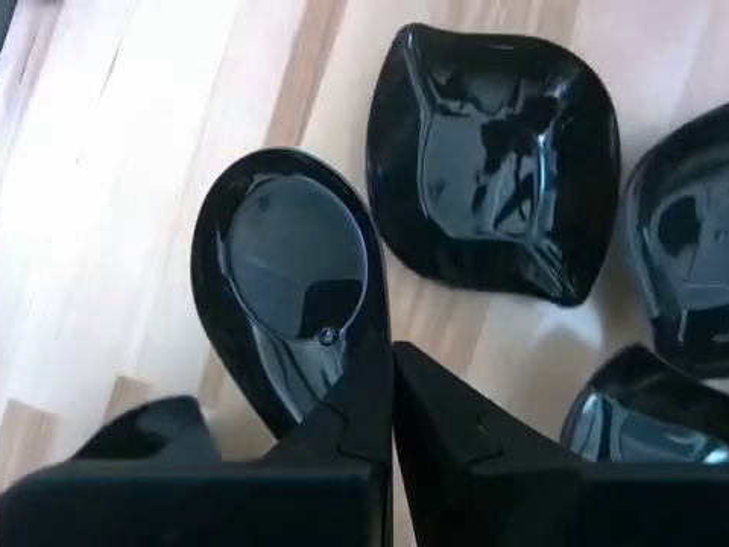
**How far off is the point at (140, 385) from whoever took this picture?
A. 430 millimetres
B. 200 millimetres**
B.

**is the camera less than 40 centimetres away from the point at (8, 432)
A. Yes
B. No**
A.

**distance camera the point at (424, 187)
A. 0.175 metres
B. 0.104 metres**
A.

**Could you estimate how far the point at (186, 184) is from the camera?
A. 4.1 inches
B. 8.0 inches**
B.

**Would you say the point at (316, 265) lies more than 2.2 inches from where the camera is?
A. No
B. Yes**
B.

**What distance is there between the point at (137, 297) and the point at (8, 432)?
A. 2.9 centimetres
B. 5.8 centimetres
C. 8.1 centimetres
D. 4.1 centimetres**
C.

